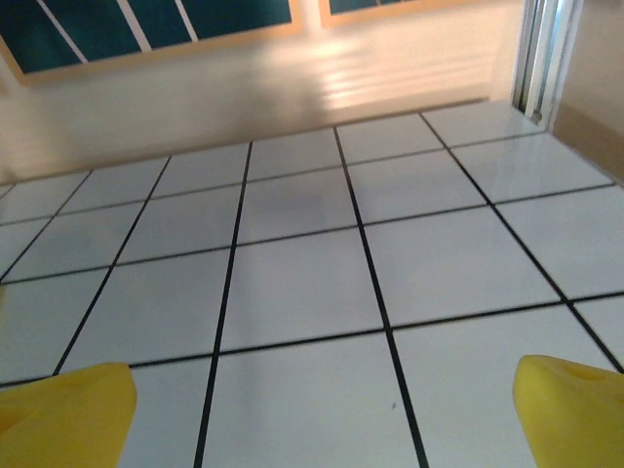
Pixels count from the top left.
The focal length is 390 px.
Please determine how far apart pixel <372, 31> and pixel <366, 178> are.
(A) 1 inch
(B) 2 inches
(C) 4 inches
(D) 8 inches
(D)

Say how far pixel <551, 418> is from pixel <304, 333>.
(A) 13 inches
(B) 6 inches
(B)

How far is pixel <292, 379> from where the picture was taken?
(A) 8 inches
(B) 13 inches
(A)

